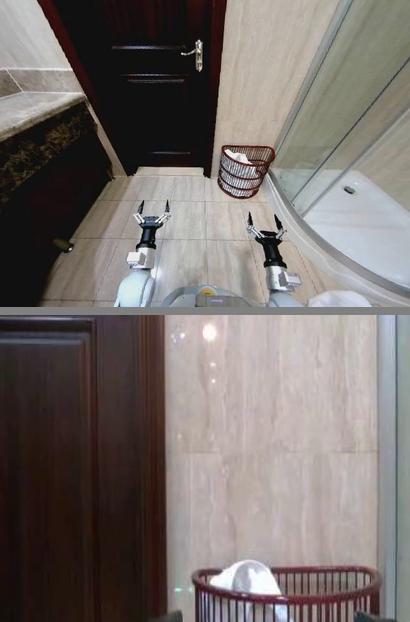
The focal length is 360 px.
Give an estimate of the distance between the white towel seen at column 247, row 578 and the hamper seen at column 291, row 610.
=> 93 mm
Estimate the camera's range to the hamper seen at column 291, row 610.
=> 586 mm
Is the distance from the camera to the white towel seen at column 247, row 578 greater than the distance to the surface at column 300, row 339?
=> no
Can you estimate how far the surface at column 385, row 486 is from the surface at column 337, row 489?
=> 106 mm
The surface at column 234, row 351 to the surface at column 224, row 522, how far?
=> 297 mm
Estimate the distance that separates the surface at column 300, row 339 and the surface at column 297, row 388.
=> 86 mm
